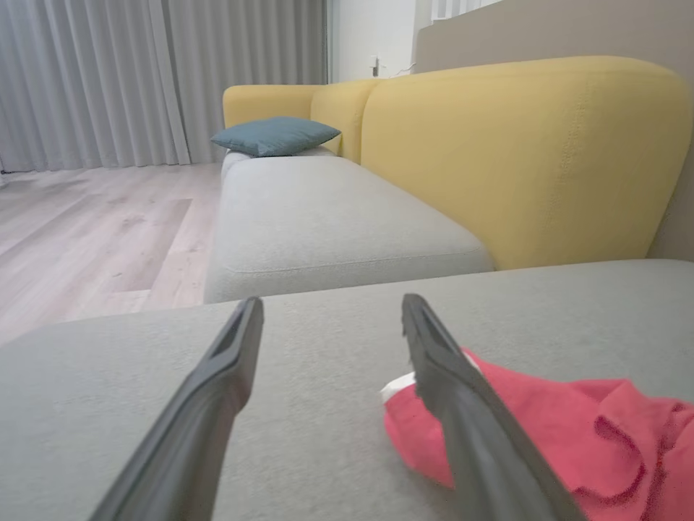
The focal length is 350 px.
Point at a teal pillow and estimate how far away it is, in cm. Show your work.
Position in the image: (277, 136)
Endpoints: (211, 139), (339, 133)
Size in pixels = √((339 - 211)² + (139 - 133)²) = 128 px
True size ≈ 64.9 cm
Distance = focal length × true size / size in pixels = 350 × 64.9 / 128 = 177.5 cm
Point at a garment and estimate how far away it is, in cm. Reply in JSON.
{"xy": [656, 458], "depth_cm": 17.0}
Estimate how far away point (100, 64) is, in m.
2.97
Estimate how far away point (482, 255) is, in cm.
71.8
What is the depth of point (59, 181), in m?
2.80
